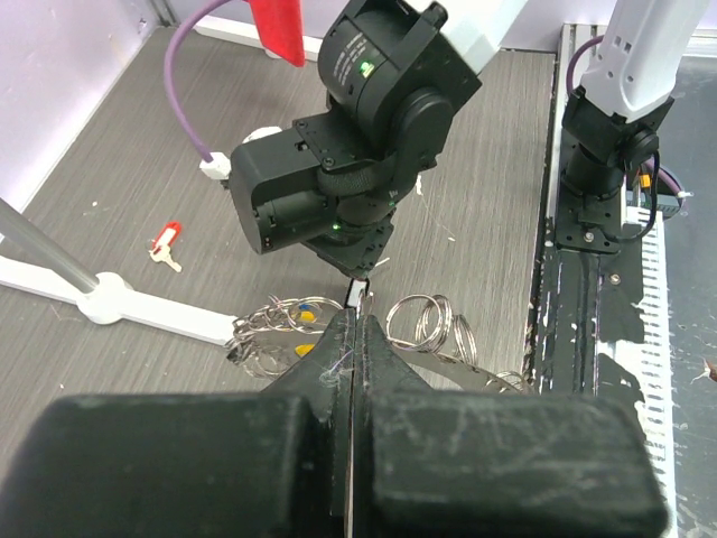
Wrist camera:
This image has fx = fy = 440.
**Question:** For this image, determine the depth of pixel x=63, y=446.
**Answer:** I'd estimate 0.033 meters.

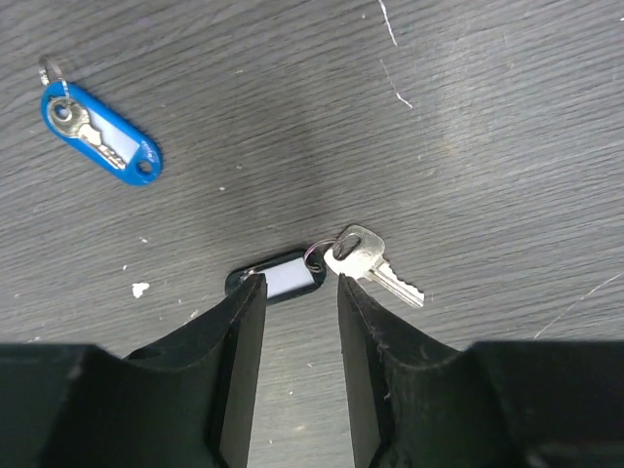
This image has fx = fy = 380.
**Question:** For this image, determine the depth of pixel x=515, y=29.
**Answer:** I'd estimate 0.125 meters.

